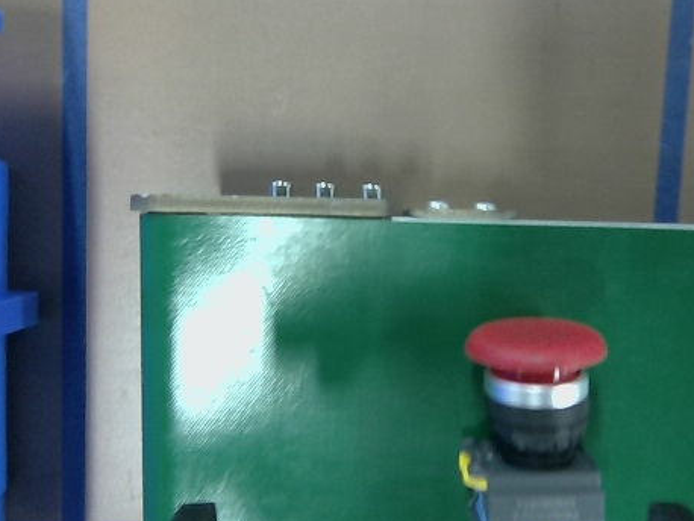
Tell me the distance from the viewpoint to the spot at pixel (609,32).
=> 27.4 centimetres
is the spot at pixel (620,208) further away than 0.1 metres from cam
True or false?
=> true
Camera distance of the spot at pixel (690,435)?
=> 22.1 centimetres
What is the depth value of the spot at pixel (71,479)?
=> 30.3 centimetres
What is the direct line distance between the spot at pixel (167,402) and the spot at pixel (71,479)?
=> 10.7 centimetres
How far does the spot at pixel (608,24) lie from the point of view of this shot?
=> 27.4 centimetres
